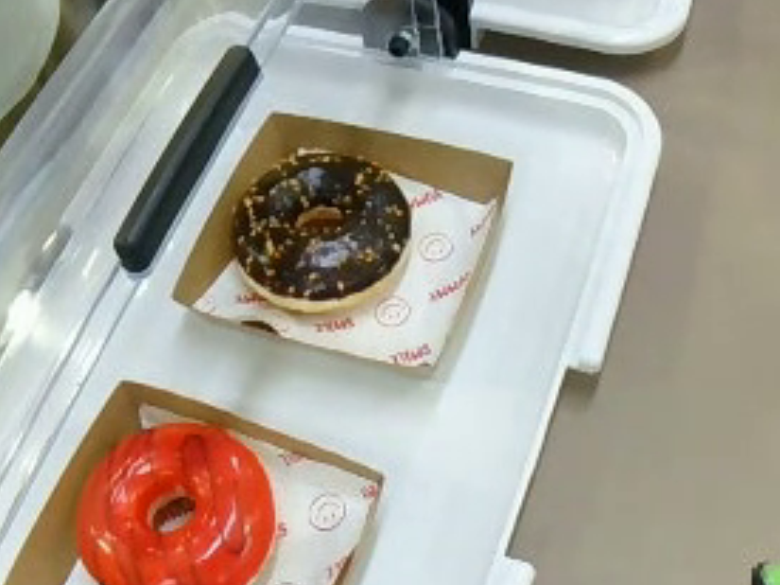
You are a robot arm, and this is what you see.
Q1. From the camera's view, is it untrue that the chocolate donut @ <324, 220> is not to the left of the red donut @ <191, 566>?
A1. no

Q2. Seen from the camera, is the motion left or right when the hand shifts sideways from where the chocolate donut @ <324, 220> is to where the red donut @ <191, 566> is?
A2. left

